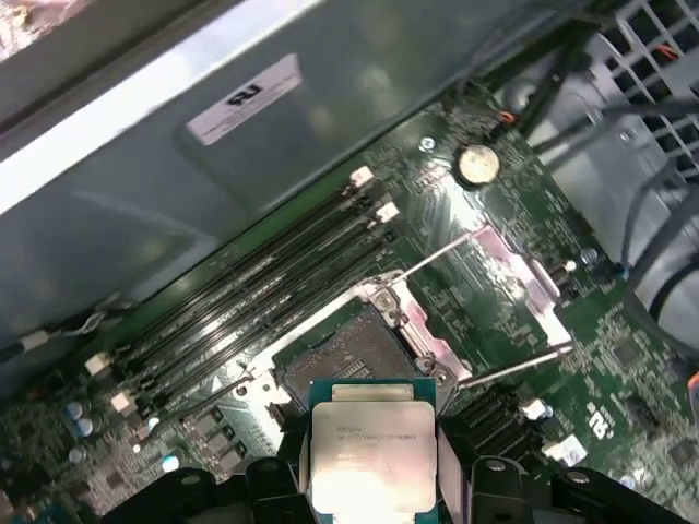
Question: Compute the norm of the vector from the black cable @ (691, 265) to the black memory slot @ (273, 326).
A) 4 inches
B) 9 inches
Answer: B

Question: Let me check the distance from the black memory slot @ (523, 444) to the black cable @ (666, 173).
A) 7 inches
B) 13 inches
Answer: A

